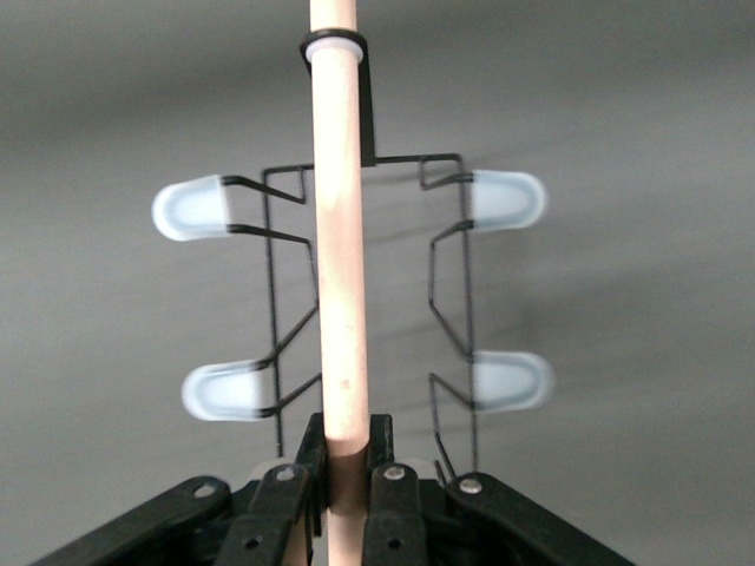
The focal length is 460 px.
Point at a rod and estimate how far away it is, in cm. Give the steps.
Position in the image: (334, 64)
Opposite edges: (320, 305), (364, 303)
Size in pixels = √((364 - 320)² + (305 - 303)²) = 44 px
True size ≈ 1.4 cm
Distance from the camera = focal length · true size / size in pixels = 460 · 1.4 / 44 = 14.6 cm
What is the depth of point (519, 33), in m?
0.36
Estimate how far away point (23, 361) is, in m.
0.45
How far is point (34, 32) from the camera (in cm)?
39.1
